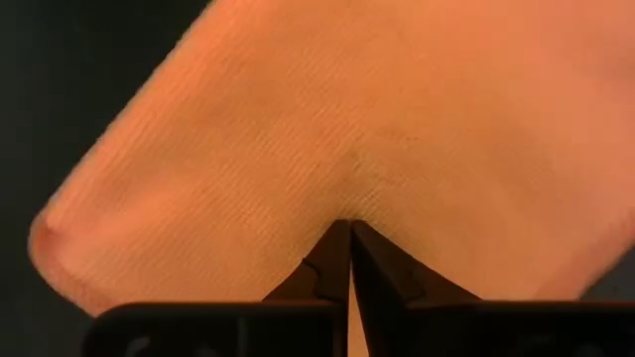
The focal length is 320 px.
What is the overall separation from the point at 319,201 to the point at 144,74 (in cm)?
6.8

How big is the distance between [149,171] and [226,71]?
0.130ft

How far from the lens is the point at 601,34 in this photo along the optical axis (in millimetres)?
99

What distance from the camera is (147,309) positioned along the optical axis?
35 mm

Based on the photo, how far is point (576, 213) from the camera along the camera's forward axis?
0.11 meters

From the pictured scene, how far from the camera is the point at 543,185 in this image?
0.11m

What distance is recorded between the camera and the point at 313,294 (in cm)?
6.0

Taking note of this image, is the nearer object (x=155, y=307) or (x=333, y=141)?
(x=155, y=307)

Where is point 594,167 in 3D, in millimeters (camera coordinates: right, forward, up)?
(91, 105, 5)

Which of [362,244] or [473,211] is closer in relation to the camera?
[362,244]

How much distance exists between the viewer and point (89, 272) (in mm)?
102

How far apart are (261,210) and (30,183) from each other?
77 millimetres

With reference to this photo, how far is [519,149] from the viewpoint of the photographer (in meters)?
0.11

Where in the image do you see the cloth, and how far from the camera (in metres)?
(342,159), 0.105 metres

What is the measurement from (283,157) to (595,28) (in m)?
0.10

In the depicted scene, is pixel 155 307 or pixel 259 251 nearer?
pixel 155 307

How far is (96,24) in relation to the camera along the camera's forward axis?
0.323 ft

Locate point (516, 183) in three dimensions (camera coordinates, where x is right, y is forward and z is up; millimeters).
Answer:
(66, 108, -1)
